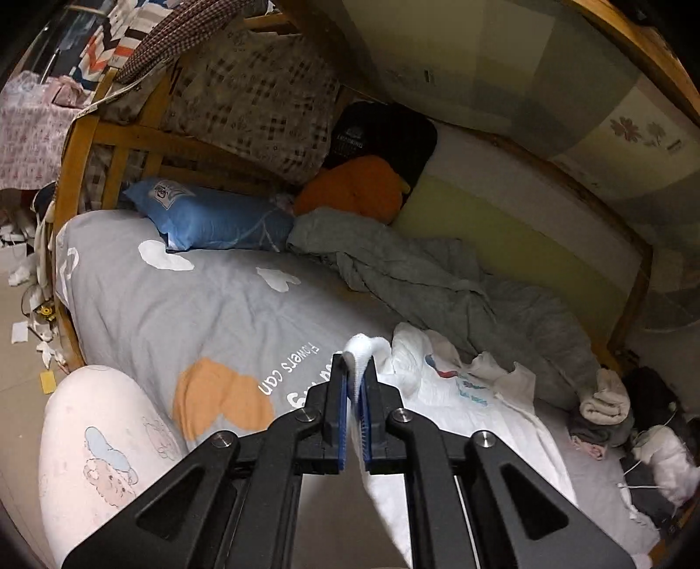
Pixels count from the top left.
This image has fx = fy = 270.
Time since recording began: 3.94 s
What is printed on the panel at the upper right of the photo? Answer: It has large pale green and cream checks with small flower shapes.
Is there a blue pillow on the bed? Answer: Yes, near the headboard.
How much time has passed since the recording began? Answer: 3.94 seconds have passed since the recording began.
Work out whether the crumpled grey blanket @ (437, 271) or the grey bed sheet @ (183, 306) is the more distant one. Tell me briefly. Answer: The crumpled grey blanket sits farther back.
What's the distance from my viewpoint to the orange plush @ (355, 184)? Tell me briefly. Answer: I'd say 1121 millimetres.
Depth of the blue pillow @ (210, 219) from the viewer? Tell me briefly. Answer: That's 552 millimetres.
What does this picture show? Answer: A black two-fingered gripper holds a white piece of clothing over a messy bed with a wooden frame, pillows and a crumpled grey cover.
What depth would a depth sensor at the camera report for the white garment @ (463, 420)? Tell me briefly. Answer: It's roughly 385 millimetres from the lens.
